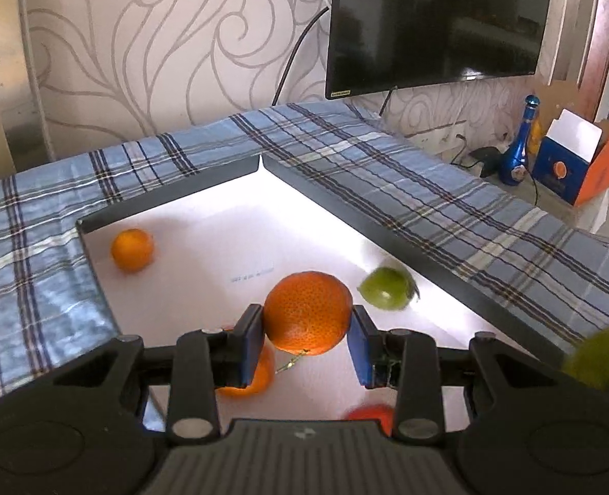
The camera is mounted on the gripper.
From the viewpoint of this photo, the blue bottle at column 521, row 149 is 109 centimeters away.
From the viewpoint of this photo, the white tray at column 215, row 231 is 31 centimeters away.
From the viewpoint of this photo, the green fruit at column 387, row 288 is 24 centimeters away.
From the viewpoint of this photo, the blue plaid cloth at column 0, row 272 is 26 centimeters away.
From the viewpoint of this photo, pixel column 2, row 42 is 30 centimeters away.
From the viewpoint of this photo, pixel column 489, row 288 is 27 centimeters away.
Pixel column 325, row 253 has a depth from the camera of 30 centimeters.
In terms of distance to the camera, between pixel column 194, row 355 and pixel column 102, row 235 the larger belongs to pixel column 102, row 235.
